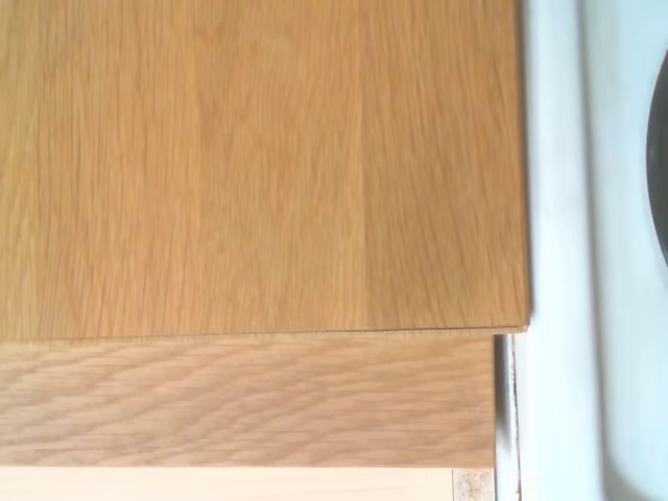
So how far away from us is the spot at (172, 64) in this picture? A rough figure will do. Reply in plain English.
The z-distance from the camera to the spot at (172, 64) is 220 mm.

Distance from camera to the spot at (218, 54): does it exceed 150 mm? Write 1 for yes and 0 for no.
1

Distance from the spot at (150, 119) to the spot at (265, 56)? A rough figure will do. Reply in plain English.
The distance of the spot at (265, 56) from the spot at (150, 119) is about 45 mm.

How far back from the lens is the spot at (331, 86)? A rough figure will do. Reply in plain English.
In camera coordinates, the spot at (331, 86) has a depth of 218 mm.

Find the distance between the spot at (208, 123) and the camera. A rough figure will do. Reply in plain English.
Seen from the camera, the spot at (208, 123) lies at a depth of 218 mm.

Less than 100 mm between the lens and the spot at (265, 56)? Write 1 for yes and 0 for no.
0

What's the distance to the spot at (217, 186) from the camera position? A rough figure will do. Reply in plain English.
The spot at (217, 186) is at a depth of 217 mm.

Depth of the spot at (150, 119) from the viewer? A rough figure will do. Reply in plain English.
By my estimate, the spot at (150, 119) is 219 mm from the camera.

